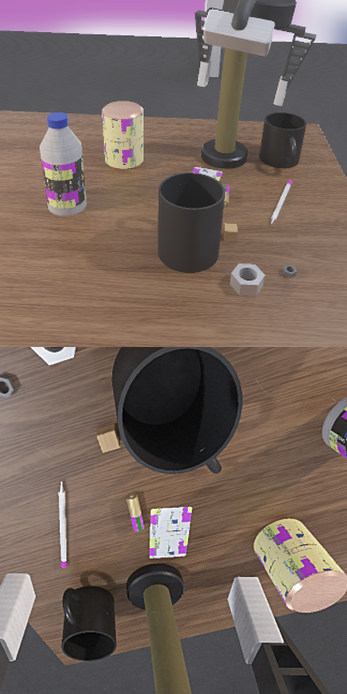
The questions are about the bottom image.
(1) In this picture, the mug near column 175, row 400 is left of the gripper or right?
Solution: right
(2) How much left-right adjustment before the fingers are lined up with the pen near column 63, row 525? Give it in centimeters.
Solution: left 9.1cm
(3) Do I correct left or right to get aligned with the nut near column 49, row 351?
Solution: left
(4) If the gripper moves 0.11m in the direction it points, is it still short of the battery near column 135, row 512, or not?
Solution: yep
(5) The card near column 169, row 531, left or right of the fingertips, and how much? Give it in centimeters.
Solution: right 4.7cm
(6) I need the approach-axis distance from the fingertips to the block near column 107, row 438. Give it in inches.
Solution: approximately 8.7in
